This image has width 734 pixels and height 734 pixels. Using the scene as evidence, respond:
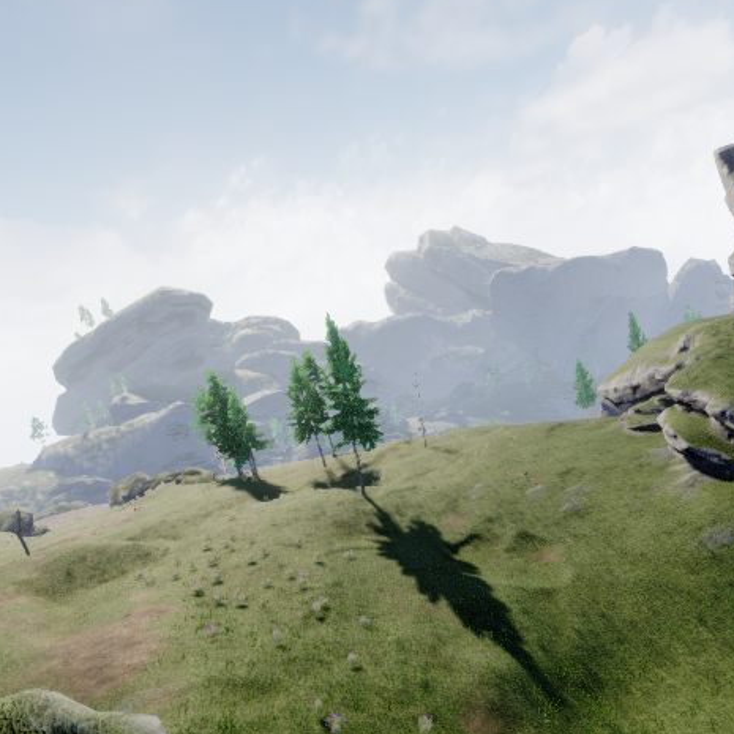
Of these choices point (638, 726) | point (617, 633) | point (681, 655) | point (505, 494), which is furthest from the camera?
point (505, 494)

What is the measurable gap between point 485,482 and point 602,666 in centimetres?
1951

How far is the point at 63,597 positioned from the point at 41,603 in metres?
1.26

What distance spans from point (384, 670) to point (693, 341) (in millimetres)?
41617

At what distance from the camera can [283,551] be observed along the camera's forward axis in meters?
32.8

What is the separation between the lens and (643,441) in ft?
134

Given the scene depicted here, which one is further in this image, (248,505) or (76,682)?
(248,505)

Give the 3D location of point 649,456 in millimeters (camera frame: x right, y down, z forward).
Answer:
(21198, 6988, 37082)

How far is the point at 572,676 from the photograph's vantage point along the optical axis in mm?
21331

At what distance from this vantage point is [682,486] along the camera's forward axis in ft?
103

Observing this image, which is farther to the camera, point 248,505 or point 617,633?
point 248,505

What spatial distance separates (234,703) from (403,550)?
58.8 feet

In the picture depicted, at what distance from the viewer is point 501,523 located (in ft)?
113

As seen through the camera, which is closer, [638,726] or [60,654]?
[638,726]

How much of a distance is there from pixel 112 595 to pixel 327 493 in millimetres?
18745

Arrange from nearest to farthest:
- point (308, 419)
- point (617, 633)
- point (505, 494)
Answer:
point (617, 633) → point (505, 494) → point (308, 419)

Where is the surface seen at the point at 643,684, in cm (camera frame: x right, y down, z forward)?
(1213, 1403, 2080)

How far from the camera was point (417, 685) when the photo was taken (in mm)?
19770

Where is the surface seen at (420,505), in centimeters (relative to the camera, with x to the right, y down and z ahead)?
(424, 1118, 3882)

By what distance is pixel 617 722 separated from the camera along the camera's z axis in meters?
19.0

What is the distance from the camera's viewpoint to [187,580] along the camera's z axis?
29.5m

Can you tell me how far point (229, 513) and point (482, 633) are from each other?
2460 centimetres

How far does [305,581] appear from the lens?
28073 mm
